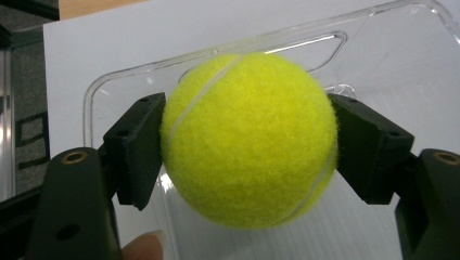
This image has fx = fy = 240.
What depth would a depth sensor at the camera report for the yellow-green tennis ball? (Unit: metres) Answer: 0.076 metres
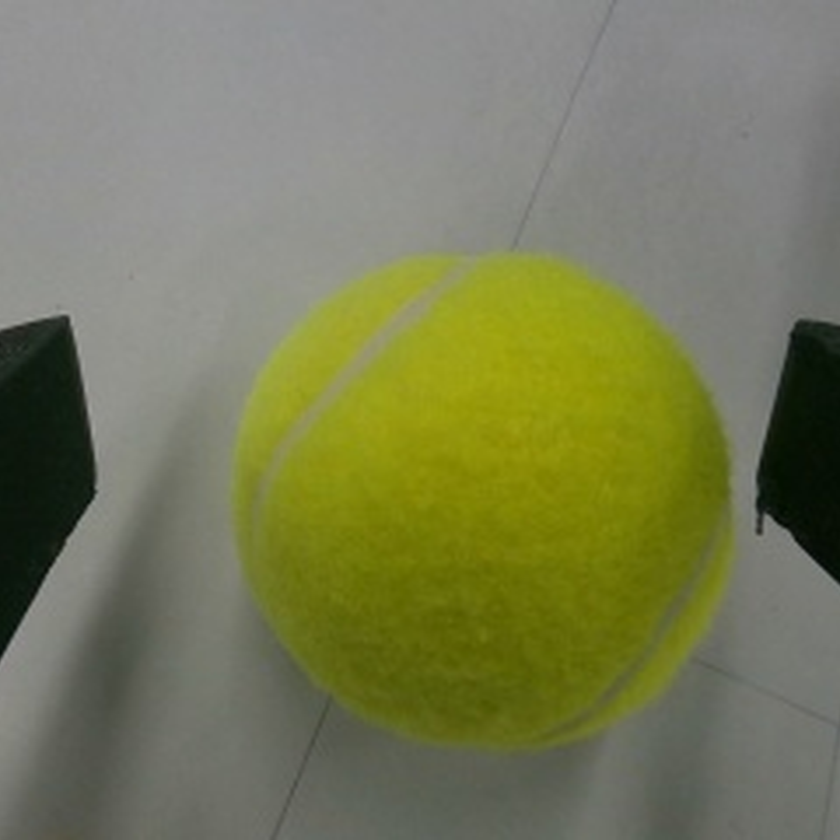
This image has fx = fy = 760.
What depth would a depth sensor at the camera report for the yellow-green tennis ball? (Unit: metres) Answer: 0.076 metres
